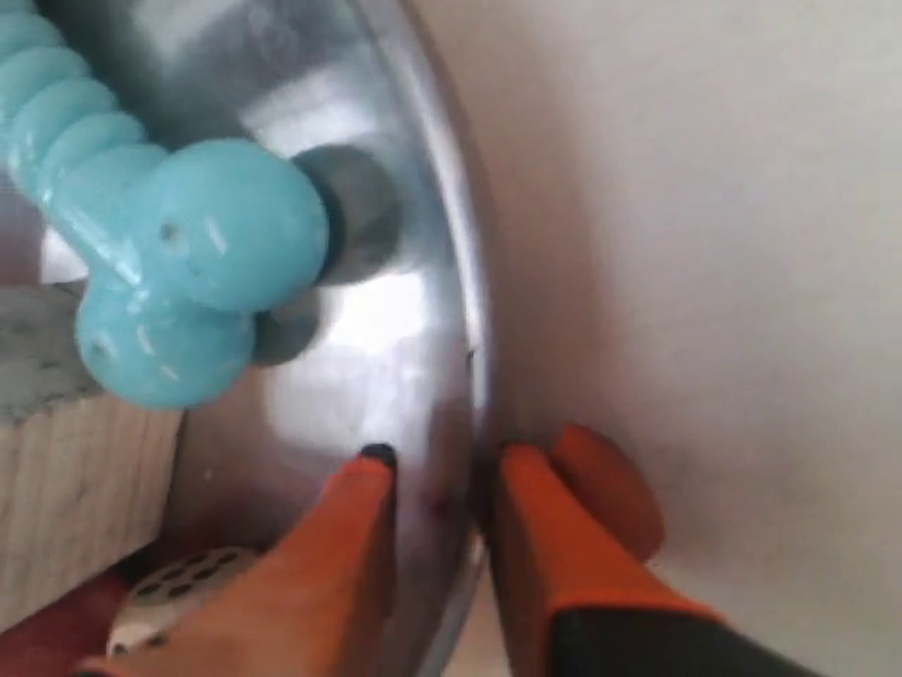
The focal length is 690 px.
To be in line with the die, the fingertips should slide fifty millimetres left.
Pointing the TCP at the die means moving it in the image down.
